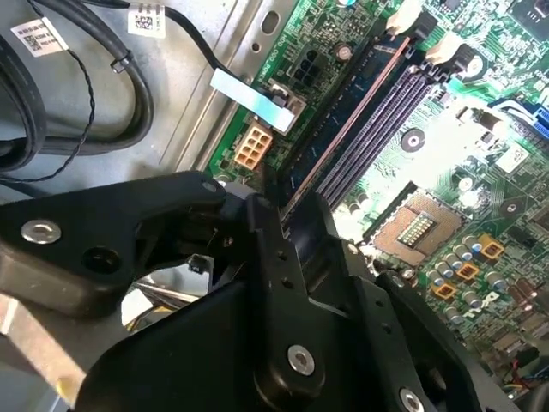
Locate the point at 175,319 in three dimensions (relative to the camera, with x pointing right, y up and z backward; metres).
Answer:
(-0.020, -0.023, -0.068)

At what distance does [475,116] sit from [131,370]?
172 millimetres

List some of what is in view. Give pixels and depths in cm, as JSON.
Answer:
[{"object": "ram", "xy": [343, 119], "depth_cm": 12.8}]

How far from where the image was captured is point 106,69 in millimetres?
156

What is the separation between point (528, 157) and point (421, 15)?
0.333ft

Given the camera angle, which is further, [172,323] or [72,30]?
[72,30]

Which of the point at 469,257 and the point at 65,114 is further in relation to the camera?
the point at 469,257

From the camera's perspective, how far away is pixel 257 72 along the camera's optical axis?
0.153 metres

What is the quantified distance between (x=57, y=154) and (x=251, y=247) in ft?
0.400

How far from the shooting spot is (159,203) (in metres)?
0.090

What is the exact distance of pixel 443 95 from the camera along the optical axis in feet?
0.502

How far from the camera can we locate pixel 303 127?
0.509 feet

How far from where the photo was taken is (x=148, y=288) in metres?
0.208

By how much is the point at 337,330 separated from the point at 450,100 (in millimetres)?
126

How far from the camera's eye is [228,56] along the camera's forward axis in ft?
0.505

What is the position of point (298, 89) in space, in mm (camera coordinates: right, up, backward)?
(11, 51, -148)

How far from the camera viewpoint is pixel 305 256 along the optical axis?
125mm

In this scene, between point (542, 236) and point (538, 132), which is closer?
point (538, 132)
